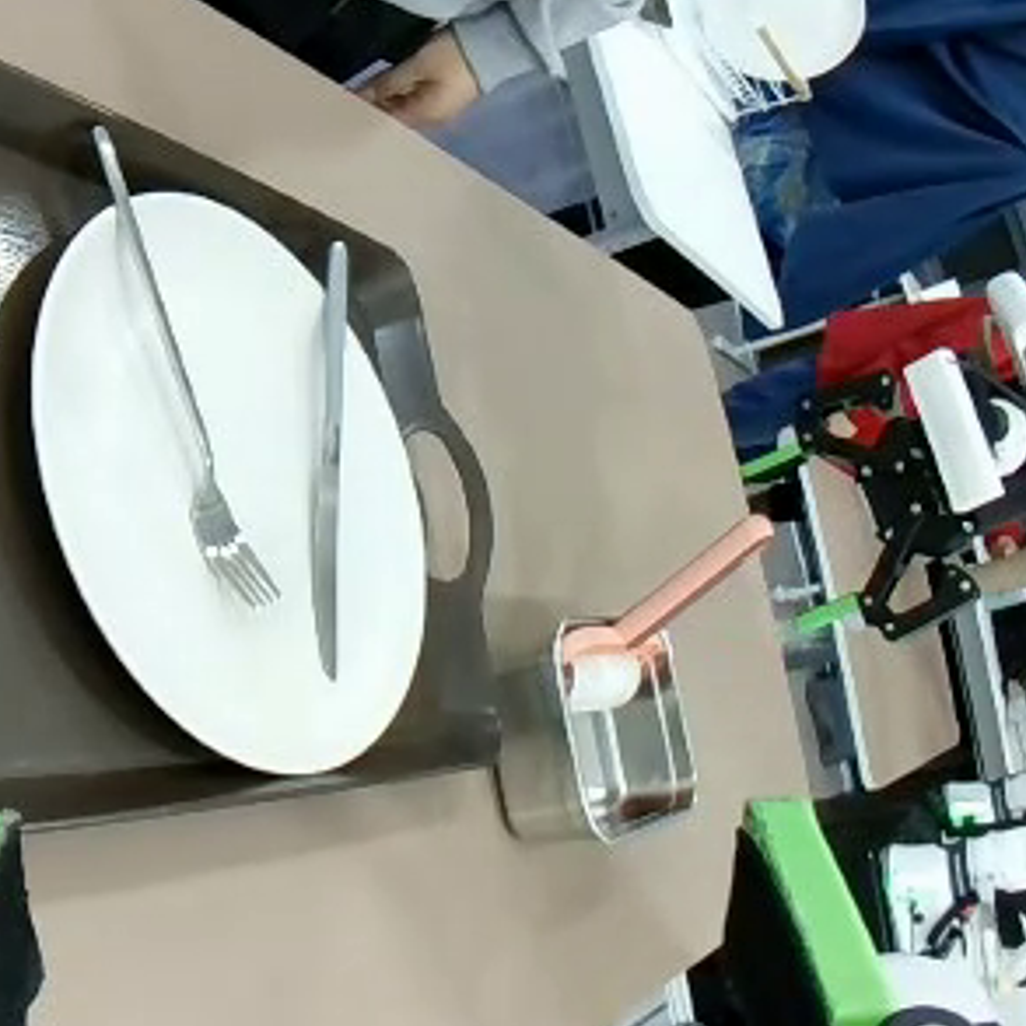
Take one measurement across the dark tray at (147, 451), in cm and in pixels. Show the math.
Physical size ≈ 28.0 cm
Edges: (110, 114), (187, 807)
Apparent size = sqrt((187 - 110)^2 + (807 - 114)^2) = 697 px
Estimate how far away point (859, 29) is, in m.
1.82
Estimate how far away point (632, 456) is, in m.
1.02
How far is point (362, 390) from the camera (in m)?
0.63
